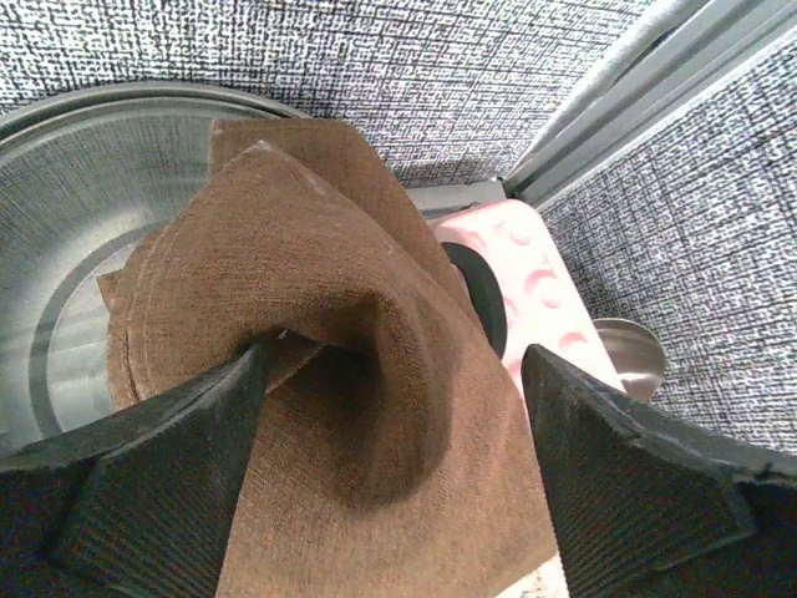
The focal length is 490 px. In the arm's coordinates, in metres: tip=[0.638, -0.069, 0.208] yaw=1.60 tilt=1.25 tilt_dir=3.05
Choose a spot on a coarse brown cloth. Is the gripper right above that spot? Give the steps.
Coarse brown cloth: pixel (394, 485)
Spot straight below the gripper: (379, 362)
Offset right in the picture: about 0.013 m
Offset up in the picture: about -0.035 m
Picture right, in the arm's axes = (cos(yaw), sin(yaw)) = (cos(1.60), sin(1.60)) = (-0.029, 1.000)
Picture up, in the arm's axes = (-sin(yaw), cos(yaw)) = (-1.000, -0.029)
Move = offset right * picture right + offset up * picture up = 0.013 * (-0.029, 1.000) + (-0.035) * (-1.000, -0.029) = (0.035, 0.014) m
Target = tip + move = (0.638, -0.069) + (0.035, 0.014) = (0.673, -0.055) m
Length of the move = sqrt(0.035^2 + 0.014^2) = 0.038 m
Lined up (within 0.02 m)? 0.038 >= 0.02, so no
